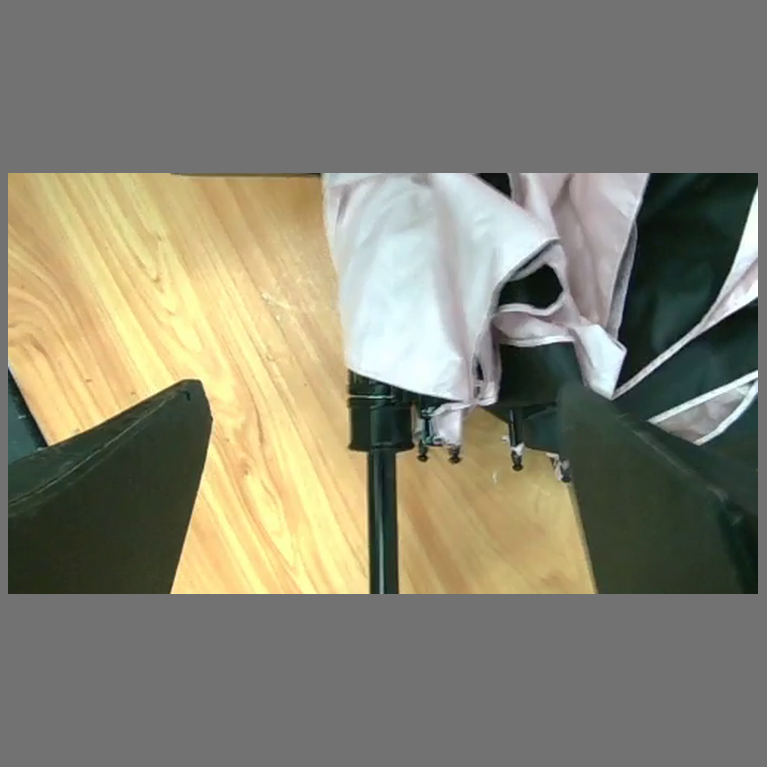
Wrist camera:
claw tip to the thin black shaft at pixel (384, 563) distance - 7 cm
